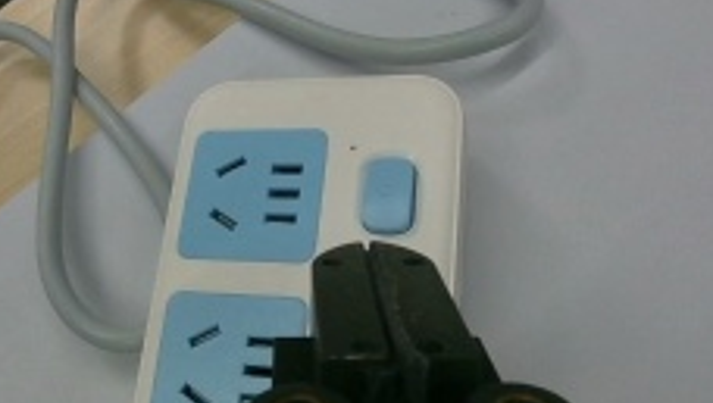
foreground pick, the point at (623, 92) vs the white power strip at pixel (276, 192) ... the white power strip at pixel (276, 192)
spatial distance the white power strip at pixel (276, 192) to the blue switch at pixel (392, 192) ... 0.029 meters
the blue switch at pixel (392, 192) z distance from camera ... 0.156 meters
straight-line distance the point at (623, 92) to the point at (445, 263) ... 0.079 meters
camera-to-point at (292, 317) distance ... 0.150 meters
